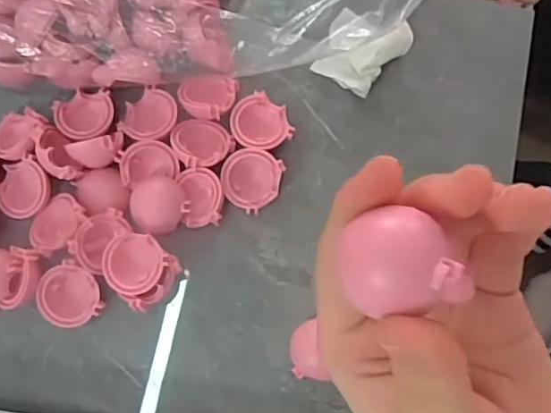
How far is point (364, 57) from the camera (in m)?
0.29
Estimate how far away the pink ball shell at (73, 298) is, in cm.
27.4
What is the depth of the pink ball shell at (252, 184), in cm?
28.4
